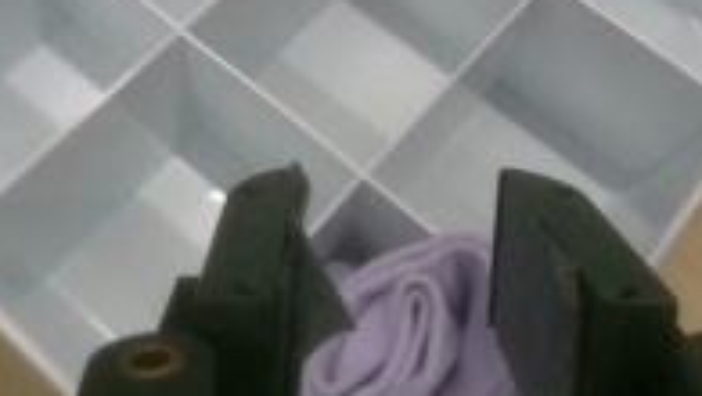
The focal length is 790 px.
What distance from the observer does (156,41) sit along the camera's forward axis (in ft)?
0.710

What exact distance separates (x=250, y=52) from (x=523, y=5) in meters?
0.084

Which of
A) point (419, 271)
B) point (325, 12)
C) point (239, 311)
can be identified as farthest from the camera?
point (325, 12)

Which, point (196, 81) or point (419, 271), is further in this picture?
point (196, 81)

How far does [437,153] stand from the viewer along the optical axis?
0.822ft

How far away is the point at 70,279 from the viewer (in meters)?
0.227

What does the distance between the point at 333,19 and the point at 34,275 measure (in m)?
0.127

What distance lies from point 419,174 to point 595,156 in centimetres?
5.7

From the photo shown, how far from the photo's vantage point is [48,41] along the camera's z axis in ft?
0.839

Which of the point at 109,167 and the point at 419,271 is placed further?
the point at 109,167

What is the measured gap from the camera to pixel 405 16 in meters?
0.265

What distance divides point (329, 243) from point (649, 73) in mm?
98

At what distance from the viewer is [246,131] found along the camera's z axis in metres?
0.219

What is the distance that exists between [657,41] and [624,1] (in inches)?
0.74

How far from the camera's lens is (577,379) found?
0.075 meters

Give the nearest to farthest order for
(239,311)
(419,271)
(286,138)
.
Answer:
(239,311) < (419,271) < (286,138)

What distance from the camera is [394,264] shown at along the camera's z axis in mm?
169

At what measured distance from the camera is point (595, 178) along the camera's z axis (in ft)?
0.821

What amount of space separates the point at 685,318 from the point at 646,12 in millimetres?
108

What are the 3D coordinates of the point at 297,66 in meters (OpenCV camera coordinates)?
(-0.018, -0.044, 0.259)

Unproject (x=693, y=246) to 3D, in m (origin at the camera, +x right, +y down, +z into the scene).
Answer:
(0.107, 0.015, 0.249)

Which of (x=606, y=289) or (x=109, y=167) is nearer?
(x=606, y=289)

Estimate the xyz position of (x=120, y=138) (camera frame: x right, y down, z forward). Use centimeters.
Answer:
(-6.3, -1.6, 21.3)
